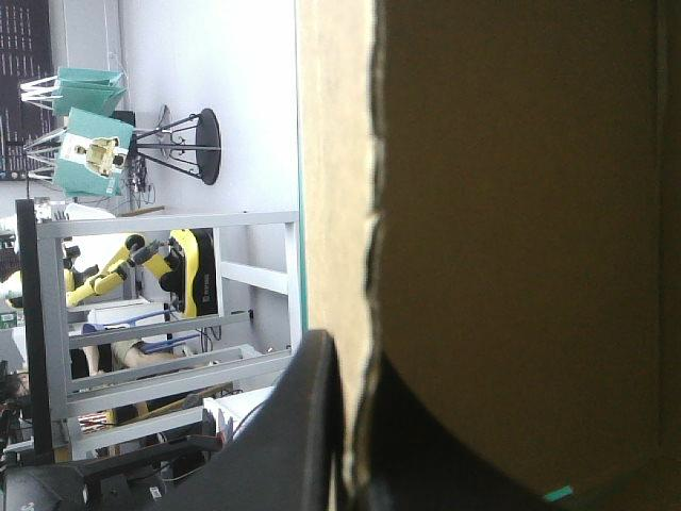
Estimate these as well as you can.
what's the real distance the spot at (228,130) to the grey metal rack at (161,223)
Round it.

I'd say 134 cm.

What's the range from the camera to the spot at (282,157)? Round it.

It's roughly 269 cm from the lens.

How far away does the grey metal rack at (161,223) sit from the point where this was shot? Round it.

I'd estimate 198 cm.

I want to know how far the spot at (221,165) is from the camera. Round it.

Close to 330 cm.

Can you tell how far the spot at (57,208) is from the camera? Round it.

About 345 cm.

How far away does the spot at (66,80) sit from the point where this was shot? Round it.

That's 325 cm.

